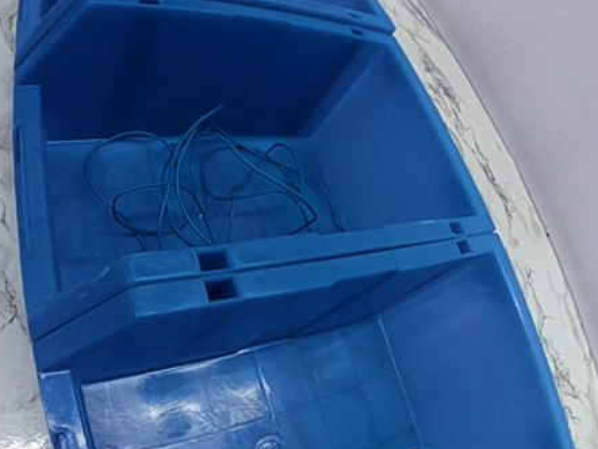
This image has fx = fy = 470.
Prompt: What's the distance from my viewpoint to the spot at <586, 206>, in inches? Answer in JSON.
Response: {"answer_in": 19.3}

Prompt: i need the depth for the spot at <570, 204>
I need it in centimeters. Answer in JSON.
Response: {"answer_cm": 50.9}

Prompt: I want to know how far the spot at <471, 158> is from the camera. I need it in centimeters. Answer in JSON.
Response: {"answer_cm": 49.1}

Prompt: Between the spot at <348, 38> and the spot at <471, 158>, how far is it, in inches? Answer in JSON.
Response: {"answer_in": 10.6}

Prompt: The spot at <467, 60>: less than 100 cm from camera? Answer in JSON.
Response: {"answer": true}

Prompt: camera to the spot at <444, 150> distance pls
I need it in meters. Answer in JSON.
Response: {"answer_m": 0.269}

